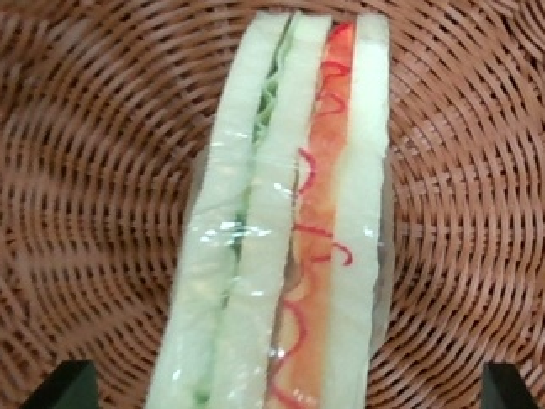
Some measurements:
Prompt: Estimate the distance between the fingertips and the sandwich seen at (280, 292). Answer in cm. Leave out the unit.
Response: 2.1

